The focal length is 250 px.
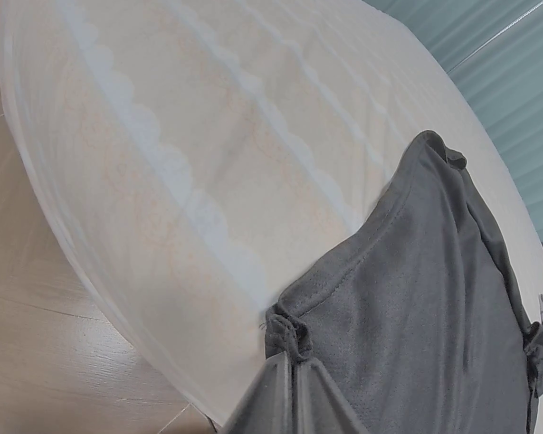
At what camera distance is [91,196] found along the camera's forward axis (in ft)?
0.334

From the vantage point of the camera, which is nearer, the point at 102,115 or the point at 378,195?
the point at 102,115

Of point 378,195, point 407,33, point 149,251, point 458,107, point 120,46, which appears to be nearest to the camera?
point 149,251

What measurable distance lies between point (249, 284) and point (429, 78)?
0.725 meters

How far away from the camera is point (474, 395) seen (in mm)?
131

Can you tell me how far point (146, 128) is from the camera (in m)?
0.111

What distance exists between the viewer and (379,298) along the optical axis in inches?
4.95

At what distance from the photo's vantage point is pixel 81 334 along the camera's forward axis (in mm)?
357

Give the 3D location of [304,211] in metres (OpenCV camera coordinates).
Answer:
(0.018, -0.003, 0.135)

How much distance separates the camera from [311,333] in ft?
0.329

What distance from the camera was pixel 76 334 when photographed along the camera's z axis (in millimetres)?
352

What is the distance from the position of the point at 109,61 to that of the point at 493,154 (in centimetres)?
114.6

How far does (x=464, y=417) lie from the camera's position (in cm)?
11.9

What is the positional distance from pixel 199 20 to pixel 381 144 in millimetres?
183

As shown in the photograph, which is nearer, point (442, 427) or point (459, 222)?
point (442, 427)

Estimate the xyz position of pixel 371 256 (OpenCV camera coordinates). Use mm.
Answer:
(60, 23, 139)

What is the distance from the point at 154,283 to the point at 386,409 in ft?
0.437

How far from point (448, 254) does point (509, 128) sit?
5.206ft

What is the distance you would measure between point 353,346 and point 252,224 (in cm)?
7.8

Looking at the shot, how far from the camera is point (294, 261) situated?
0.121m

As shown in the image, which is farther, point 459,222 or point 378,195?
point 459,222

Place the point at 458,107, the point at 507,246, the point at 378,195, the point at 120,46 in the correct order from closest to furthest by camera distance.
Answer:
the point at 120,46
the point at 378,195
the point at 507,246
the point at 458,107

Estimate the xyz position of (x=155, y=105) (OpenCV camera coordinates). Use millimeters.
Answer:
(-60, -58, 117)
